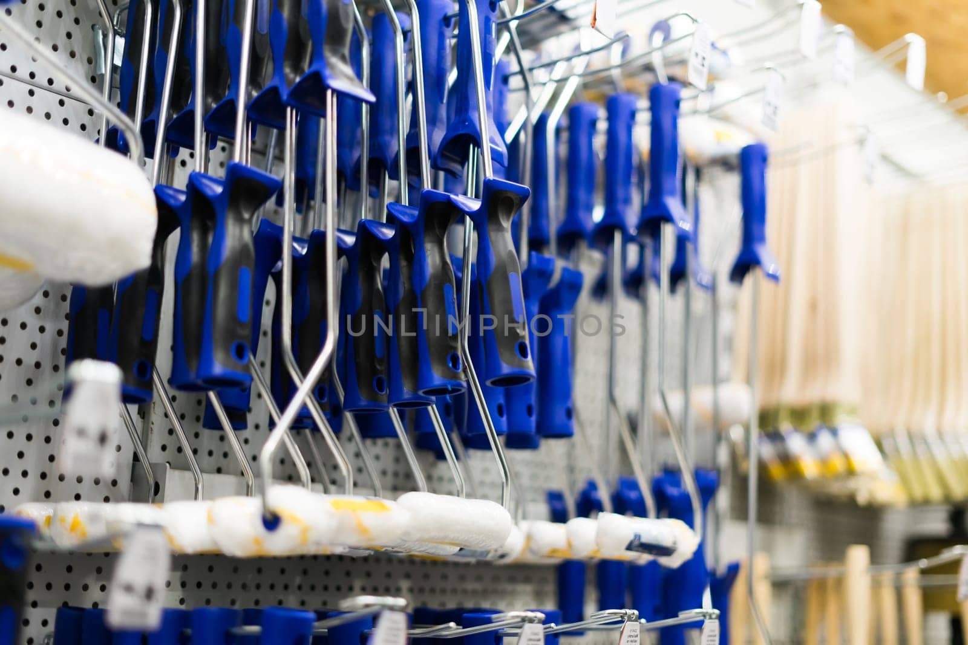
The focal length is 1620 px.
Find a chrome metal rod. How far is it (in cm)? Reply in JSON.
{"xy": [178, 431], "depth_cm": 96.7}
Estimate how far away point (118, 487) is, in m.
1.040
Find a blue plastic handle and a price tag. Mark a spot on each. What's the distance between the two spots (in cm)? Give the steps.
Blue plastic handle: at (216, 277), depth ≈ 88.0 cm
Price tag: at (91, 421), depth ≈ 75.3 cm
Difference in the image plane ≈ 7.9 cm
Depth difference = 88.0 - 75.3 = 12.7 cm
Straight-line distance = √(difference in the image plane² + depth difference²) = √(7.9² + 12.7²) = 15.0 cm
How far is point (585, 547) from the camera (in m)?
1.056
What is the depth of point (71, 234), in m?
0.769
